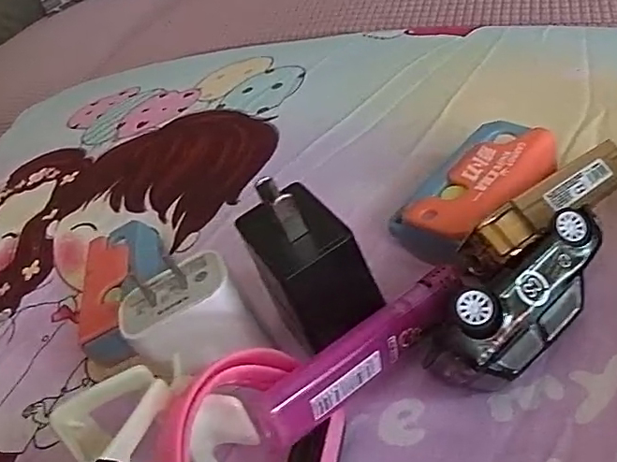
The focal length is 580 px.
<question>Judging by the image, how wide do you think the black toy car is?
a. 3.8 cm b. 2.6 cm</question>
<answer>b. 2.6 cm</answer>
<question>Based on this photo, what's the distance between the purple lighter located at x=286, y=411 and the black toy car located at x=500, y=323?
a. 6.3 cm b. 13.5 cm</question>
<answer>a. 6.3 cm</answer>
<question>I'd like the distance from the camera to the black toy car.
a. 56.5 cm b. 15.6 cm c. 29.7 cm</question>
<answer>b. 15.6 cm</answer>
<question>Estimate the distance between the camera and the purple lighter.
a. 7.8 cm b. 15.3 cm c. 30.0 cm</question>
<answer>b. 15.3 cm</answer>
<question>How far from the camera would you say the black charger is?
a. 16.4 cm b. 4.0 cm c. 8.1 cm</question>
<answer>a. 16.4 cm</answer>
